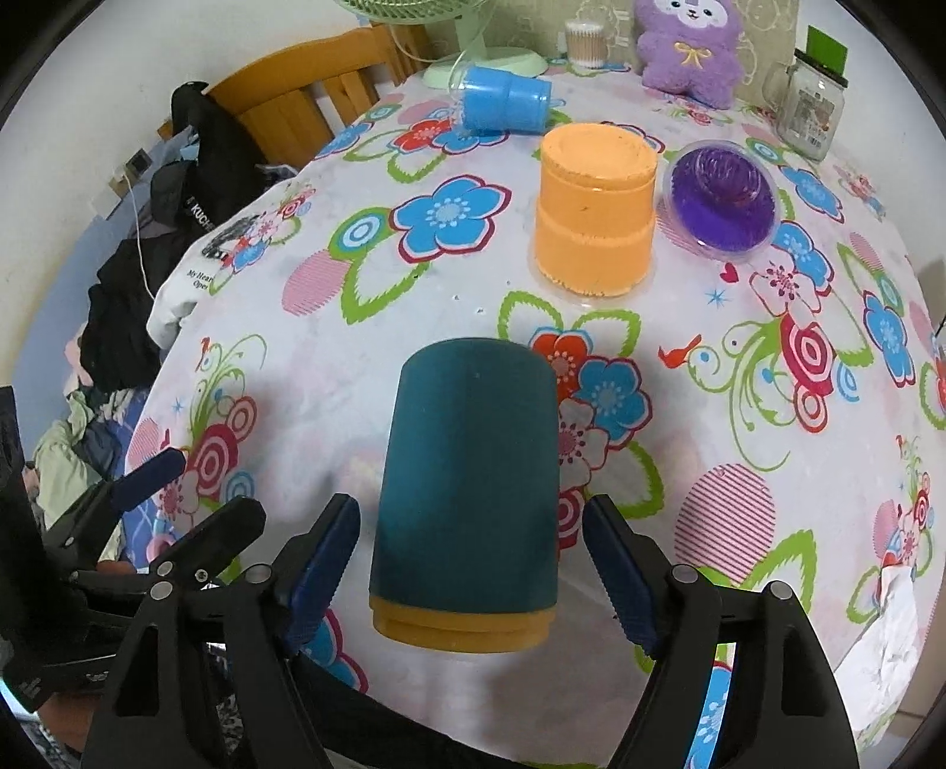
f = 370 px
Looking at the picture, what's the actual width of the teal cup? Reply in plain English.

About 6.0 cm across.

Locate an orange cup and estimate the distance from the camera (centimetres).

(x=594, y=207), 13.2 cm

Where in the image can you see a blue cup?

(x=503, y=106)

